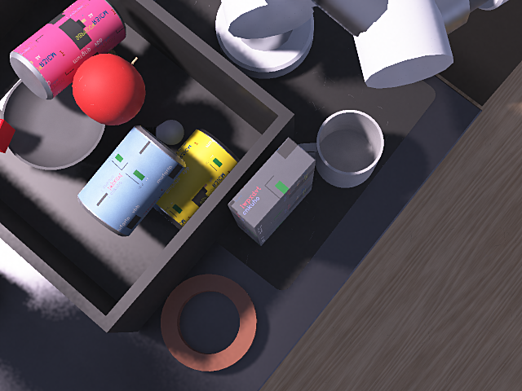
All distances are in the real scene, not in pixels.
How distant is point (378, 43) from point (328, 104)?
22.0 cm

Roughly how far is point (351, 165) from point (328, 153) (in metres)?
0.033

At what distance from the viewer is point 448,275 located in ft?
6.321

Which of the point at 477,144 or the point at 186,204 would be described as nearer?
the point at 186,204

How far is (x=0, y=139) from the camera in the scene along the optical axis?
90.8cm

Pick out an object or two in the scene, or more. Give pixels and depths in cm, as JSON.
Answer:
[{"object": "box", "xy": [273, 191], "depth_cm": 83.5}, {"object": "mug", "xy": [347, 148], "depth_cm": 102.3}]

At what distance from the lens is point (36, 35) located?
0.889m

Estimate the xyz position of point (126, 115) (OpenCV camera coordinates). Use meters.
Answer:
(-0.146, -0.087, 0.884)

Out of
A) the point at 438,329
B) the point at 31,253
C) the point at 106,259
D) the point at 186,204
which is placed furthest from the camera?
the point at 438,329

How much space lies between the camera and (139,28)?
3.331ft

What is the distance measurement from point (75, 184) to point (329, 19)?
0.390 meters

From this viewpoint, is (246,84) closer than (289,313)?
Yes

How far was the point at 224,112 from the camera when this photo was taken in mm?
1038

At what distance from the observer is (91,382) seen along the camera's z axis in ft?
3.256

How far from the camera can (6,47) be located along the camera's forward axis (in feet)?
3.485

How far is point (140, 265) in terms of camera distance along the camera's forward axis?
1010 millimetres

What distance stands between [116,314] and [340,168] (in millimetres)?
347

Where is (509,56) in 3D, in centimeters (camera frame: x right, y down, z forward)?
(51.1, -28.6, 167.2)
